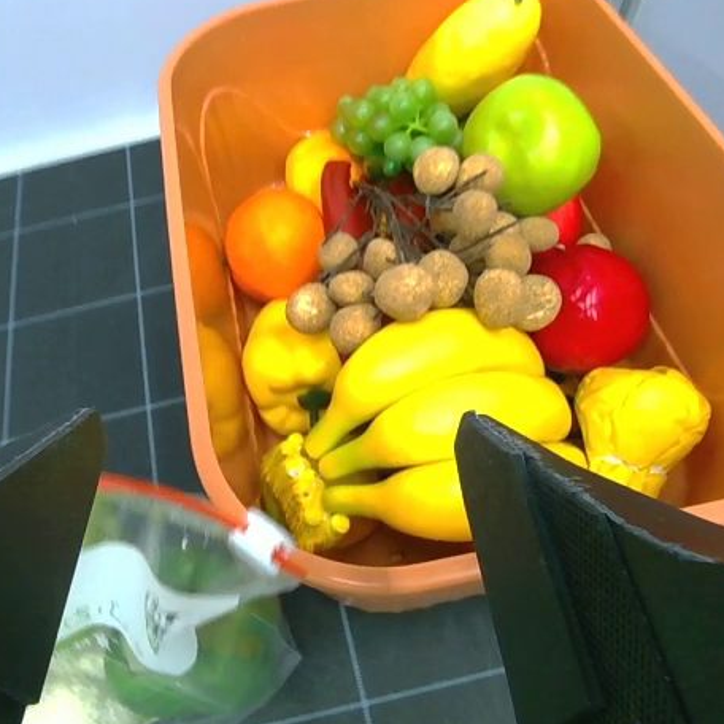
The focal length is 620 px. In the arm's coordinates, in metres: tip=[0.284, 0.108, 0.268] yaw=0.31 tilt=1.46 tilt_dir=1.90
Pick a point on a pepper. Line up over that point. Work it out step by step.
Pepper: at (291, 367)
Going straight down, the gripper lands at: (355, 628)
Offset right in the image ≈ -0.022 m
Offset up in the image ≈ 0.121 m
Image right, in the arm's axes = (cos(yaw), sin(yaw)) = (cos(0.31), sin(0.31)) = (0.952, 0.305)
Image up, in the arm's axes = (-sin(yaw), cos(yaw)) = (-0.305, 0.952)
Move = offset right * image right + offset up * image up = -0.022 * (0.952, 0.305) + 0.121 * (-0.305, 0.952) = (-0.058, 0.108) m
New position = tip + move = (0.284, 0.108) + (-0.058, 0.108) = (0.226, 0.216) m
Distance to move = sqrt((-0.058)^2 + 0.108^2) = 0.123 m
Already lined up (within 0.02 m)? 0.123 >= 0.02, so no
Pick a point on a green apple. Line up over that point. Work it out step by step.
Green apple: at (534, 124)
Going straight down, the gripper lands at: (355, 628)
Offset right in the image ≈ 0.116 m
Offset up in the image ≈ 0.209 m
Image right, in the arm's axes = (cos(yaw), sin(yaw)) = (cos(0.31), sin(0.31)) = (0.952, 0.305)
Image up, in the arm's axes = (-sin(yaw), cos(yaw)) = (-0.305, 0.952)
Move = offset right * image right + offset up * image up = 0.116 * (0.952, 0.305) + 0.209 * (-0.305, 0.952) = (0.047, 0.234) m
New position = tip + move = (0.284, 0.108) + (0.047, 0.234) = (0.331, 0.342) m
Distance to move = sqrt(0.047^2 + 0.234^2) = 0.239 m
Already lined up (within 0.02 m)? 0.239 >= 0.02, so no
